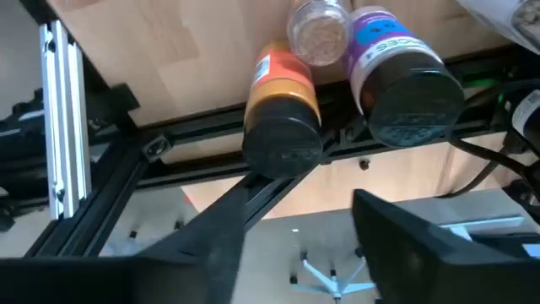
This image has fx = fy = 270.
Set the gripper width for the jar seen at (282, 144): how wide is it? I need it in millimeters. ~44 mm
Checking: how far is the purple label from my camera right now? I need it in millimeters. ~168 mm
Range to the jar seen at (282, 144)? I need it in millimeters. ~153 mm
